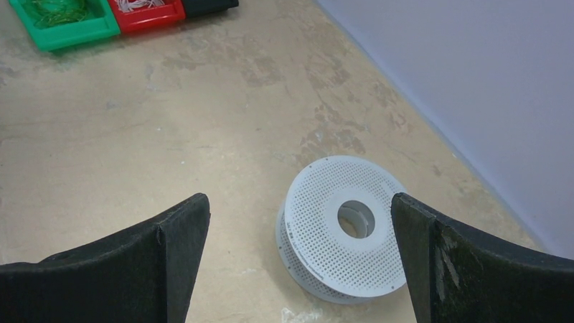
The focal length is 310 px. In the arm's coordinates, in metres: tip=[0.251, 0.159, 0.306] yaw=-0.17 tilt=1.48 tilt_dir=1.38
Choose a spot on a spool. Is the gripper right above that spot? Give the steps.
Spool: pixel (336, 242)
Going straight down, the gripper lands at: (245, 306)
Gap right in the picture ≈ 0.102 m
Gap up in the picture ≈ 0.068 m
Picture right, in the arm's axes = (cos(yaw), sin(yaw)) = (cos(-0.17), sin(-0.17)) = (0.986, -0.169)
Picture up, in the arm's axes = (-sin(yaw), cos(yaw)) = (0.169, 0.986)
Move = gap right × picture right + gap up × picture up = 0.102 × (0.986, -0.169) + 0.068 × (0.169, 0.986) = (0.112, 0.050) m
Target = tip + move = (0.251, 0.159) + (0.112, 0.050) = (0.363, 0.209) m
Distance to move = √(0.112² + 0.050²) = 0.123 m
Lined up (within 0.02 m)? 0.123 ≥ 0.02, so no
